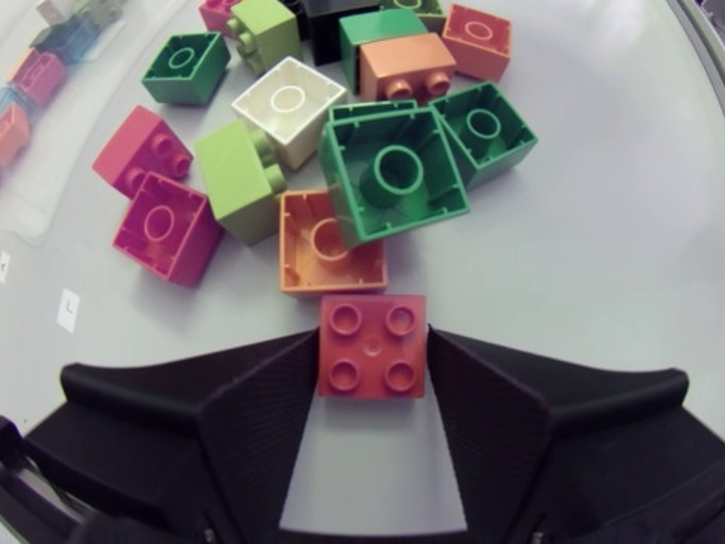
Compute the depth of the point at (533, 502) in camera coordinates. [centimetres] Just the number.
4.0
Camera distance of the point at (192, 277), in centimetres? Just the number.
11.3
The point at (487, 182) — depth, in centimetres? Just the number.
12.7
